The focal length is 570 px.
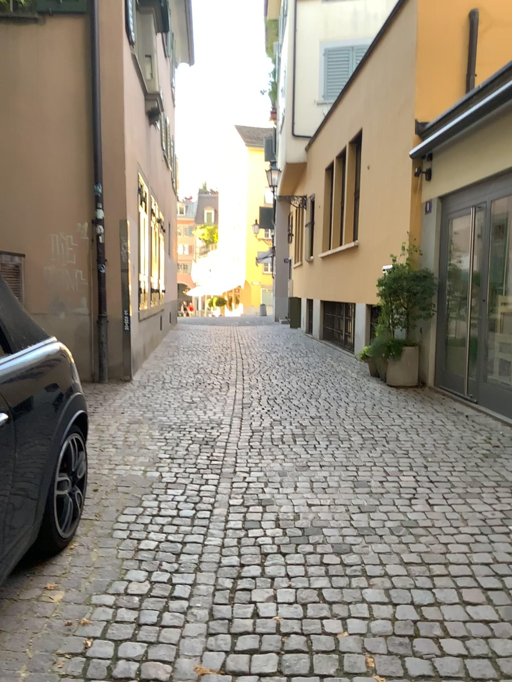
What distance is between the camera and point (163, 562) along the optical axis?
2.66 m

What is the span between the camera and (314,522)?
310cm

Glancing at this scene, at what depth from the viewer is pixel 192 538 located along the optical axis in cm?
292

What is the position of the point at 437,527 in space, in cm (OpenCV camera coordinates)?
(96, 102, 298)

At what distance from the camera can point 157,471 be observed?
3.94 meters

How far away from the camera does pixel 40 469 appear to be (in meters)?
2.23

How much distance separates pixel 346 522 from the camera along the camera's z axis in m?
3.08

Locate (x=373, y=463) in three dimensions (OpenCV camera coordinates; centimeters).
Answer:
(85, 94, 409)

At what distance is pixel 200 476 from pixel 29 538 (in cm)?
183

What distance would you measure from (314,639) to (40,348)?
1.56 meters

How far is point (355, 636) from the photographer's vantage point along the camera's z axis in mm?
2105

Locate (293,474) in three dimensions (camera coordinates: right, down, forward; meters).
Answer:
(0.27, 0.97, 3.92)

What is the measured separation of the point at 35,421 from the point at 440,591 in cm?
180

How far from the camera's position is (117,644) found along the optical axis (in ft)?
6.76

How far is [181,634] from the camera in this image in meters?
2.13

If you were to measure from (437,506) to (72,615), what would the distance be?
2.06 meters
